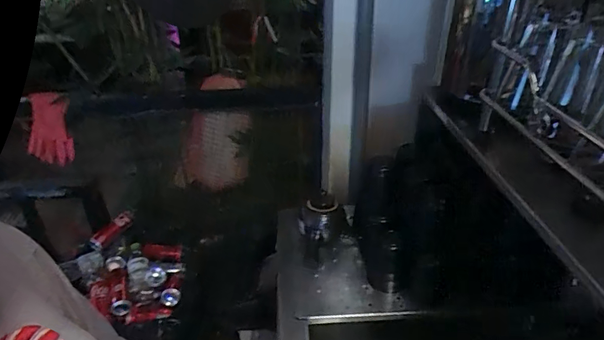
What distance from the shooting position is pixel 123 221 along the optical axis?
4.776ft

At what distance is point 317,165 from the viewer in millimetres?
1545

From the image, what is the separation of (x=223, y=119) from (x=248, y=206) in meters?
0.351

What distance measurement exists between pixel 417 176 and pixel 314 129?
0.618m

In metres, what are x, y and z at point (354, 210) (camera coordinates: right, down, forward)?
(0.132, 0.100, 1.058)

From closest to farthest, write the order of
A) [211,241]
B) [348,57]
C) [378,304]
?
1. [378,304]
2. [348,57]
3. [211,241]

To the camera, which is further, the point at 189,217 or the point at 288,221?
the point at 189,217

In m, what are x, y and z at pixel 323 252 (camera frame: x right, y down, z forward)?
(0.050, 0.186, 0.960)

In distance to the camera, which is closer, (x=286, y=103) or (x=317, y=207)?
(x=317, y=207)

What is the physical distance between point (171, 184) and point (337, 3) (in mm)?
1015

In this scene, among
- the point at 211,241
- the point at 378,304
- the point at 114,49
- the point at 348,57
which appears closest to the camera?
the point at 378,304

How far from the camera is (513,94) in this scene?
0.662m

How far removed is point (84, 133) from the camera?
4.386ft

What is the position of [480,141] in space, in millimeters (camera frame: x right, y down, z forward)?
(316, -50, 746)

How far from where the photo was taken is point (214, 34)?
5.146ft

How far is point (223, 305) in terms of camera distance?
1423 millimetres

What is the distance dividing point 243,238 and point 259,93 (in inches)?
21.60

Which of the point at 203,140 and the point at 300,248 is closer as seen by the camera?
the point at 300,248

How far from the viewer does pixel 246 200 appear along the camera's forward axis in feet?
5.145

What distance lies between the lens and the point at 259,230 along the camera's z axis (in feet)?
5.262

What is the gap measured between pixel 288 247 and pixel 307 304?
189 mm

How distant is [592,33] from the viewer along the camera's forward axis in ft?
1.596

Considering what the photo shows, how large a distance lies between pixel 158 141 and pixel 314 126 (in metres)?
0.615
